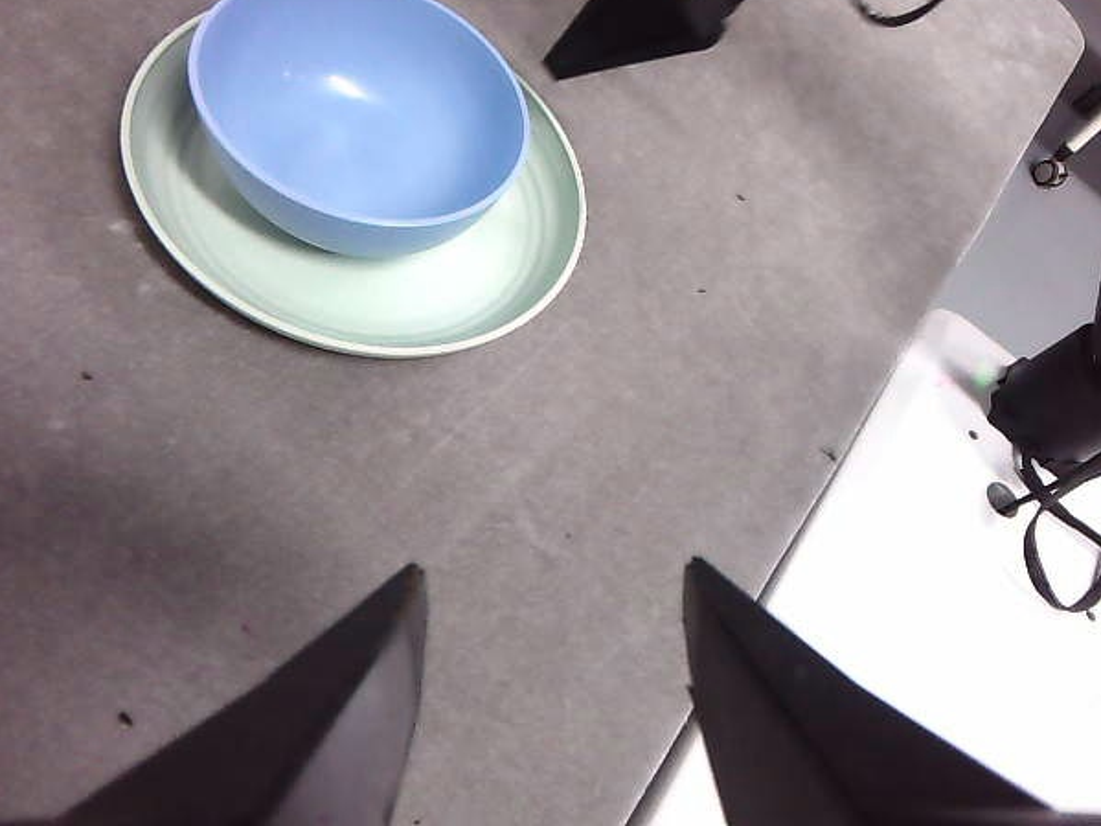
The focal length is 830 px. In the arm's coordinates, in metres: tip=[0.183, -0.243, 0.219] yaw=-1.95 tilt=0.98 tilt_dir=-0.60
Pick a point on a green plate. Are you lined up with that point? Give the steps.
Green plate: pixel (453, 297)
Going straight down, the gripper lands at: (383, 787)
Offset right in the image ≈ 0.007 m
Offset up in the image ≈ 0.200 m
Image right, in the arm's axes = (cos(yaw), sin(yaw)) = (cos(-1.95), sin(-1.95)) = (-0.370, -0.929)
Image up, in the arm's axes = (-sin(yaw), cos(yaw)) = (0.929, -0.370)
Move = offset right × image right + offset up × image up = 0.007 × (-0.370, -0.929) + 0.200 × (0.929, -0.370) = (0.183, -0.081) m
Target = tip + move = (0.183, -0.243) + (0.183, -0.081) = (0.366, -0.324) m
Distance to move = √(0.183² + (-0.081)²) = 0.200 m
Lined up (within 0.02 m)? 0.200 ≥ 0.02, so no
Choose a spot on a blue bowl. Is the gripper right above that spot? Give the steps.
Blue bowl: pixel (366, 118)
Going straight down, the gripper lands at: (383, 787)
Offset right in the image ≈ -0.045 m
Offset up in the image ≈ 0.286 m
Image right, in the arm's axes = (cos(yaw), sin(yaw)) = (cos(-1.95), sin(-1.95)) = (-0.370, -0.929)
Image up, in the arm's axes = (-sin(yaw), cos(yaw)) = (0.929, -0.370)
Move = offset right × image right + offset up × image up = -0.045 × (-0.370, -0.929) + 0.286 × (0.929, -0.370) = (0.282, -0.064) m
Target = tip + move = (0.183, -0.243) + (0.282, -0.064) = (0.465, -0.307) m
Distance to move = √(0.282² + (-0.064)²) = 0.289 m
Lined up (within 0.02 m)? 0.289 ≥ 0.02, so no
